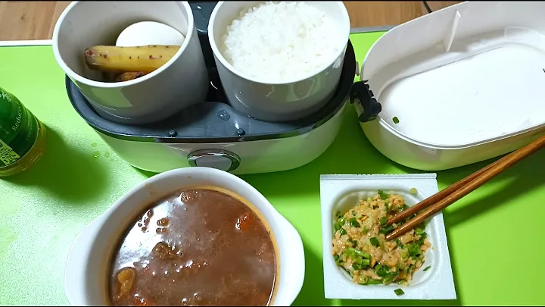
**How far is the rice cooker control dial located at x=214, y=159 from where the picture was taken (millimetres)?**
580

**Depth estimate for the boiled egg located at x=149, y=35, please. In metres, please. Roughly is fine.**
0.57

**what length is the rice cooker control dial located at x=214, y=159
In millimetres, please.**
42

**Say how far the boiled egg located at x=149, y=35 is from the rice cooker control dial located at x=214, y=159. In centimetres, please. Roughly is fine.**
11

